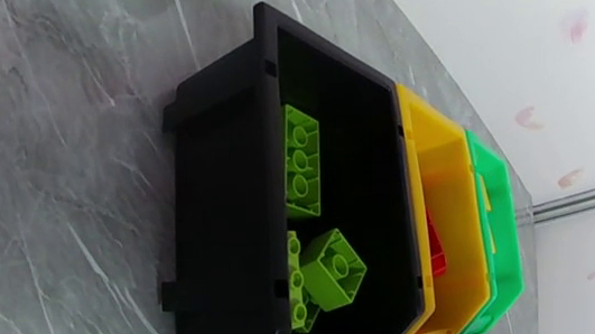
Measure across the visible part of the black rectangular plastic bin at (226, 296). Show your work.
Real span: about 12.7 cm
Edge pixels: (176, 218), (408, 188)
Span in pixels = sqrt((408 - 176)^2 + (218 - 188)^2) = 234 px
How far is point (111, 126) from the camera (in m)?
0.220
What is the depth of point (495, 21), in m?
0.543
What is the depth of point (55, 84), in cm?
20.0
